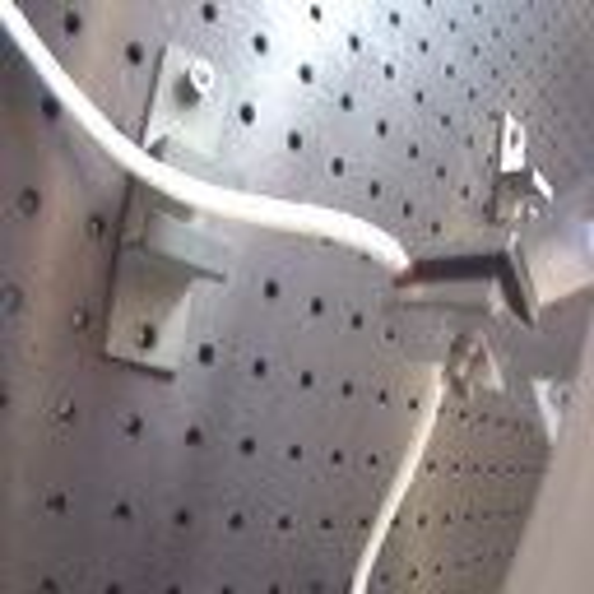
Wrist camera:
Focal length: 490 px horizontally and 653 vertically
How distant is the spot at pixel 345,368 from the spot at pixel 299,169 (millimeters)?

Roughly 72 millimeters.

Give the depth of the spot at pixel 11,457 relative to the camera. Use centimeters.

Roughly 13.9 centimeters.

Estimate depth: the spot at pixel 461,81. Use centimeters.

Roughly 28.1 centimeters.

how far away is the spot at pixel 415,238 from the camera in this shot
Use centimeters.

Roughly 25.4 centimeters.

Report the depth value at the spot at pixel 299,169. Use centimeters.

Roughly 20.7 centimeters.

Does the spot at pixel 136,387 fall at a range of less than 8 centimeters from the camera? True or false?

False.

